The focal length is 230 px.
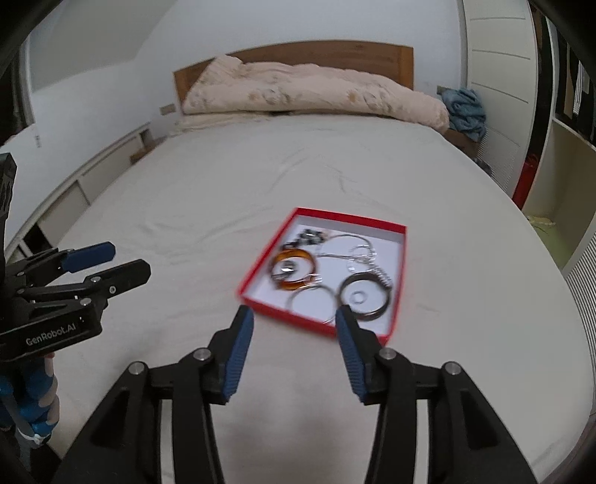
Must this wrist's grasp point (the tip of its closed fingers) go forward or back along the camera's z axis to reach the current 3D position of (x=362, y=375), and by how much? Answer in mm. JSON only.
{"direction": "back", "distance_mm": 58}

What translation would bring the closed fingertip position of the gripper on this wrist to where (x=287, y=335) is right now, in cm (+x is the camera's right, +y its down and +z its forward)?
(-1.1, 7.5, 15.6)

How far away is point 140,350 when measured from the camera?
27.2 centimetres

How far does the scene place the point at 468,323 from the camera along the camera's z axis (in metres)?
0.25

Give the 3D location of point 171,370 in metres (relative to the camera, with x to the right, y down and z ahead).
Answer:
(-0.048, 0.046, 0.070)

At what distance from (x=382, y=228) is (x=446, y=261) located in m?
0.13

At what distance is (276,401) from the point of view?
0.731ft

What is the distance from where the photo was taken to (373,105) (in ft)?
3.25

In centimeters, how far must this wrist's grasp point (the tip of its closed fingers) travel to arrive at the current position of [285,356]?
16.6

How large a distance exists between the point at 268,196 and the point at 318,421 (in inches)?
18.43

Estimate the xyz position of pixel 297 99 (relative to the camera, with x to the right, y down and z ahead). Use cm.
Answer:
(1.3, -82.4, 105.1)

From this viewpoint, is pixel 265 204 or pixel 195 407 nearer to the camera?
pixel 195 407

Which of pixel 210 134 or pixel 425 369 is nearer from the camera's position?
pixel 425 369

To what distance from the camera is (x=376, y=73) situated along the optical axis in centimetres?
117.7

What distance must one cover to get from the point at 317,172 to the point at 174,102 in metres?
1.76

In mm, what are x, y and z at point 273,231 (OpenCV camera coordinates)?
(-41, -36, 436)

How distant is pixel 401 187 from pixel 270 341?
47.3 cm

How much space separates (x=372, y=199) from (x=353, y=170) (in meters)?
0.15

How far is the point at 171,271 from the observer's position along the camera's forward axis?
0.39 meters

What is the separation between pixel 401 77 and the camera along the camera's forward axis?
115.3 centimetres

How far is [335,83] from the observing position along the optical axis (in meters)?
1.02

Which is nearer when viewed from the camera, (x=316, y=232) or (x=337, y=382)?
(x=337, y=382)

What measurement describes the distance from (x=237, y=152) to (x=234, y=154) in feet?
0.08

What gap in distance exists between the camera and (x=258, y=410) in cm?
21.5

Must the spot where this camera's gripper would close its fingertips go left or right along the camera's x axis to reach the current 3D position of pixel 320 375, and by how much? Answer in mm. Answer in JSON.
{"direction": "right", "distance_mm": 29}

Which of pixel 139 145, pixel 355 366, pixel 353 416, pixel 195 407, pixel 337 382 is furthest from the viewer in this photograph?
pixel 139 145

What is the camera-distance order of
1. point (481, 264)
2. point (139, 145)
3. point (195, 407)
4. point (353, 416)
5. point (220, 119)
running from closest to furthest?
1. point (195, 407)
2. point (353, 416)
3. point (481, 264)
4. point (220, 119)
5. point (139, 145)
